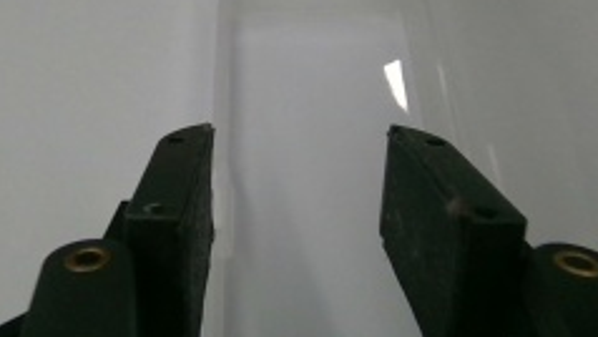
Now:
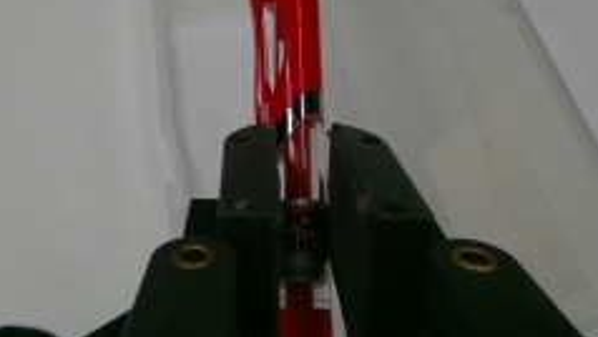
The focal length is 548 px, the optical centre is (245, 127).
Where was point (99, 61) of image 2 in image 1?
[148, 61]
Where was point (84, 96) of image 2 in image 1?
[124, 101]
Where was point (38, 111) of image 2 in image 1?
[69, 113]
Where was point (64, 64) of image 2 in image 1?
[107, 59]
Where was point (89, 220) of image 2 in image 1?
hidden
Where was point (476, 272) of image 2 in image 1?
on the gripper
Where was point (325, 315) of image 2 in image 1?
on the gripper
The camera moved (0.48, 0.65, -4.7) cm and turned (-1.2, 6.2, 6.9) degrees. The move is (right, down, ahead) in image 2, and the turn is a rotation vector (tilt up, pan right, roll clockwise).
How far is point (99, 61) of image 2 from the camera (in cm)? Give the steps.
In image 1: (148, 61)
Lens distortion: small
Without the rotation = (148, 61) rotated by (1.2, -6.2, -6.9) degrees = (77, 64)
Parallax in x = 77 - 99 = -22 px
Pixels from centre = 77 - 245 = -168 px
Depth = (focal length * move right - pixels from centre * move ahead) / parallax = (548 * 0.48 - (-168) * (-4.7)) / (-22) = (263.04 - 789.6) / (-22) = -526.56 / (-22) = 23.9 cm
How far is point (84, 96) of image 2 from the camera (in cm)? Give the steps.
In image 1: (124, 101)
Lens distortion: small
Without the rotation = (124, 101) rotated by (1.2, -6.2, -6.9) degrees = (57, 107)
Parallax in x = 57 - 84 = -27 px
Pixels from centre = 57 - 245 = -188 px
Depth = (focal length * move right - pixels from centre * move ahead) / parallax = (548 * 0.48 - (-188) * (-4.7)) / (-27) = (263.04 - 883.6) / (-27) = -620.56 / (-27) = 23.0 cm
